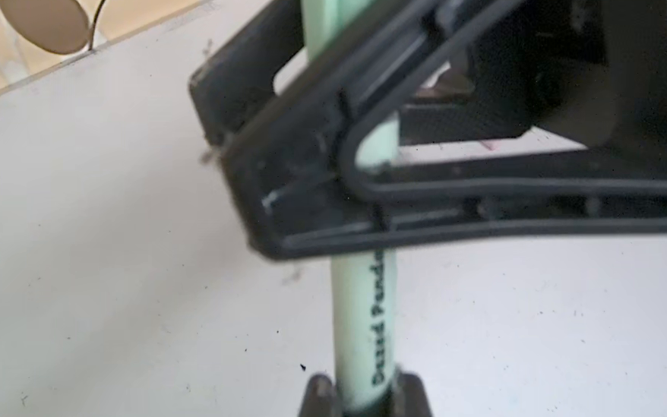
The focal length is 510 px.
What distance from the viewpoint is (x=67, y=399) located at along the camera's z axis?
381 millimetres

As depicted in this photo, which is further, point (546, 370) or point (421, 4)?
point (546, 370)

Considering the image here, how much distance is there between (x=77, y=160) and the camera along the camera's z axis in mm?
501

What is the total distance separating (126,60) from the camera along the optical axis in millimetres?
585

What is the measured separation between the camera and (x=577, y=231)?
7.6 centimetres

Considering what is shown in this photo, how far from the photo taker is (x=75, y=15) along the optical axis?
22.95 inches

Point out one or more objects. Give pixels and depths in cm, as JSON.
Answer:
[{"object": "green pen", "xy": [368, 316], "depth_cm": 8.7}]

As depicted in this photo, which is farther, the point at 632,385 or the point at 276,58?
the point at 632,385

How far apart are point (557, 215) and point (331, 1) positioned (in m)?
0.04

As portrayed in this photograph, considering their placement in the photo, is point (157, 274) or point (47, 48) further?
point (47, 48)

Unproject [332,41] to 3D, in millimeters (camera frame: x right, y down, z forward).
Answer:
(0, -20, 63)

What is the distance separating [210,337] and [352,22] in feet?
1.20

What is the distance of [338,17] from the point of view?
0.217ft

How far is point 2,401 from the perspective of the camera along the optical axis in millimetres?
383

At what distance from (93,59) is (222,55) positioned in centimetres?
57.8

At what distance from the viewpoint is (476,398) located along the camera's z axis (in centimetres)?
37.2

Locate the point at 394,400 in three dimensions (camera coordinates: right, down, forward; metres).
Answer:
(0.010, 0.028, 0.089)

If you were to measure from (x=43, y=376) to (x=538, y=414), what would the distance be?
34.1cm
